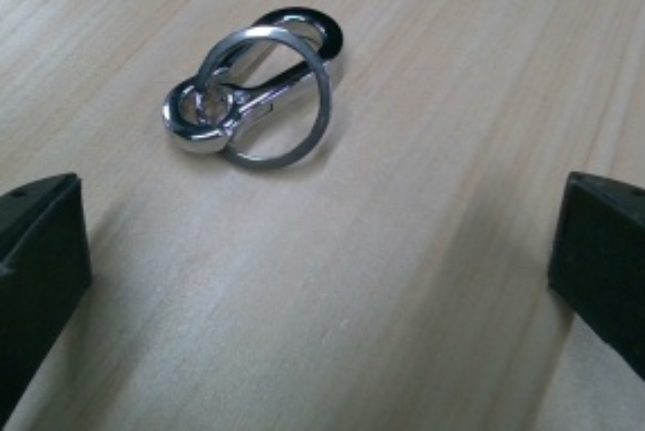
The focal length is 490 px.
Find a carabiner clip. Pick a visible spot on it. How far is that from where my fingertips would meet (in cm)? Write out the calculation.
Where the fingertips would meet: at (312, 193), depth ≈ 11.4 cm
Carabiner clip: at (226, 107), depth ≈ 10.7 cm
Ahead = object depth − fingertip depth = 10.7 − 11.4 = -0.7 cm
Right of the fingertips ≈ -1.9 cm
Down from the fingertips ≈ -1.9 cm
Total distance = √(ahead² + right² + down²) = √((-0.7)² + (-1.9)² + (-1.9)²) = 2.8 cm
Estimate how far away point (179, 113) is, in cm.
10.6
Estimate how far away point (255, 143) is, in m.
0.111
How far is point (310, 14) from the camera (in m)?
0.123
